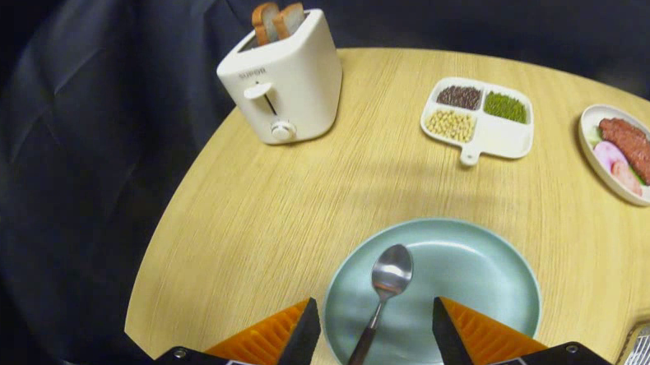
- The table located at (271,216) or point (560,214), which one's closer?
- Point (560,214).
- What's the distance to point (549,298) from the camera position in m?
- Approximately 0.184 m.
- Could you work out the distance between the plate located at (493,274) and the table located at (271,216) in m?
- Approximately 0.281 m.
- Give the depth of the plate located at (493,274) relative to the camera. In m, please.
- Approximately 0.217 m.
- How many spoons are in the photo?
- One spoon
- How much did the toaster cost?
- Can't tell from the photo
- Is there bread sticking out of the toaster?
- Yes, bread is sticking out of the top of the toaster.
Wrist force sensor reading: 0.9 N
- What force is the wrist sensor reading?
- The wrist force sensor reads 0.9 N.
